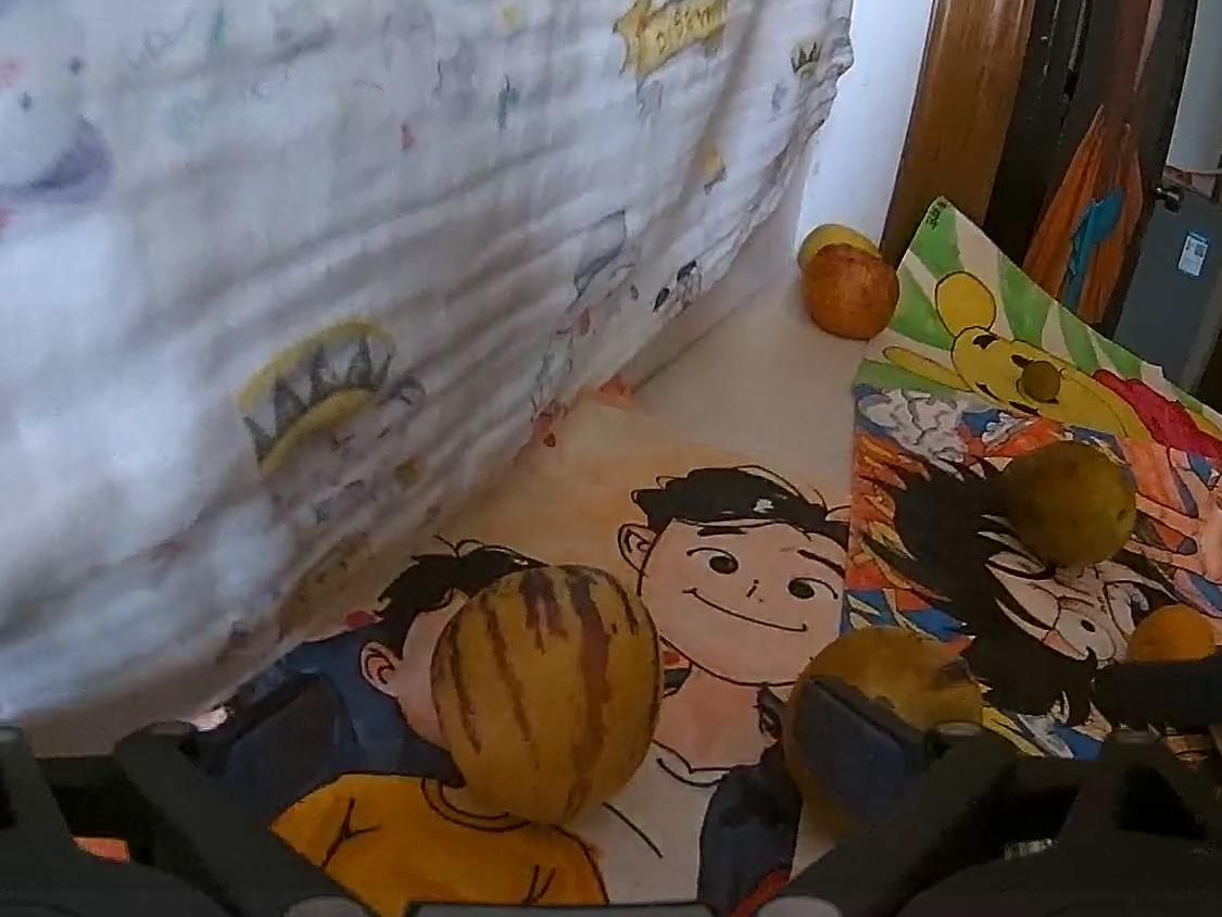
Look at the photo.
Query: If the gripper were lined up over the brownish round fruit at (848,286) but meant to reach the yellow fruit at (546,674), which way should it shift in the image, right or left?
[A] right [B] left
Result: [B] left
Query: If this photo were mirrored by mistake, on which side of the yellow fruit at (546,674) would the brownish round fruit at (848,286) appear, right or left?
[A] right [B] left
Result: [B] left
